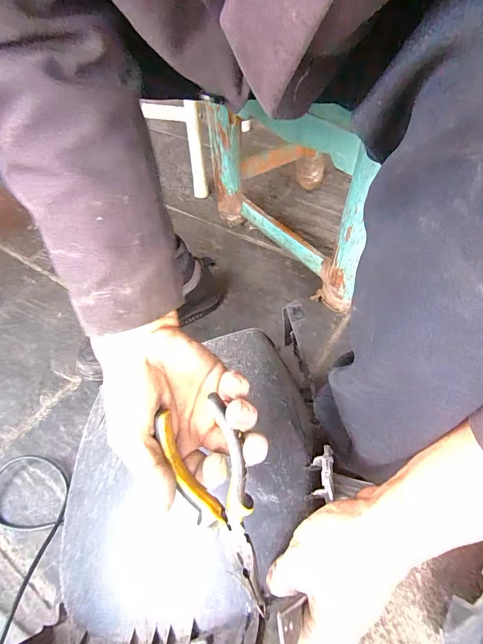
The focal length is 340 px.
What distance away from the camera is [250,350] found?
0.39m

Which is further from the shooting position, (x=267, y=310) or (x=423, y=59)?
(x=267, y=310)

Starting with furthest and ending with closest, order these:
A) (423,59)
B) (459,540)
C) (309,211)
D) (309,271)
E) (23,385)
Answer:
(309,211)
(309,271)
(23,385)
(459,540)
(423,59)

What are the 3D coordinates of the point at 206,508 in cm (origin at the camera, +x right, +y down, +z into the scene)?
(-2.4, 12.8, 23.1)

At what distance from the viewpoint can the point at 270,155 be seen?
28.64 inches

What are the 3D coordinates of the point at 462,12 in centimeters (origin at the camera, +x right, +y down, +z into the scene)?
(6.4, -9.0, 9.7)

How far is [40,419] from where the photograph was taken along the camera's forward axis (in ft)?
1.59

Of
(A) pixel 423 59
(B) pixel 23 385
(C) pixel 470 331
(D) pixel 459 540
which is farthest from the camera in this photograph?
(B) pixel 23 385

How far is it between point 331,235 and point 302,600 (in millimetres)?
657

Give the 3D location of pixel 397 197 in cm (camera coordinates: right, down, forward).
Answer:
(7.1, -5.7, 15.2)

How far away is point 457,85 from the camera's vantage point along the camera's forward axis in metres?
0.11

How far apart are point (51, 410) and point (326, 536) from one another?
429 millimetres

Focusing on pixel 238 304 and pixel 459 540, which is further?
pixel 238 304

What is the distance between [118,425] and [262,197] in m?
0.72

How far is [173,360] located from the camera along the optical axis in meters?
0.25

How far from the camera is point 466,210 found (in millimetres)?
121

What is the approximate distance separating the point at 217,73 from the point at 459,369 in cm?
22.6

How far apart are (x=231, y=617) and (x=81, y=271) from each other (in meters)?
0.28

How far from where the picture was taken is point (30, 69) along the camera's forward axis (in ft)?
0.62

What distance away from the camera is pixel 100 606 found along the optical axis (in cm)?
30.1

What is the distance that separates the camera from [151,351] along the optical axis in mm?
249

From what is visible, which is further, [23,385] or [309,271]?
[309,271]

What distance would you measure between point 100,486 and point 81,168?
1.042 feet
